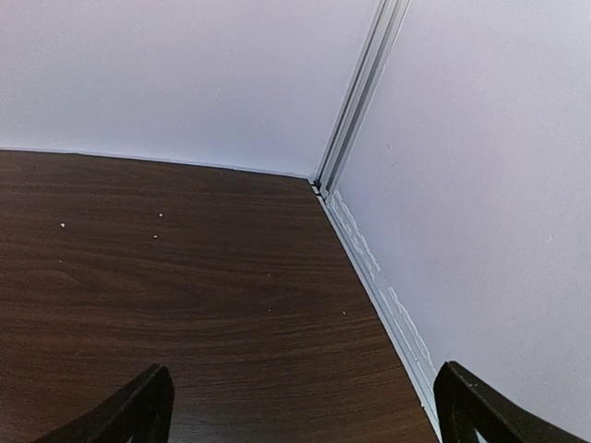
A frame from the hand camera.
Pixel [403, 23] lies at roughly 38.6 centimetres from the camera.
The distance from the camera to pixel [366, 69] is 43.8 centimetres.
Pixel [54, 400] appears at a camera distance of 14.1 centimetres.
The depth at pixel [433, 206] is 33.0 centimetres.
The depth gap between pixel [109, 394] and the farther pixel [523, 164] is 6.3 centimetres.
The segment joining pixel [151, 263] and pixel [403, 23] has a length of 45.7 centimetres.
From where the picture was taken, pixel [151, 263] is about 27.2 centimetres away.
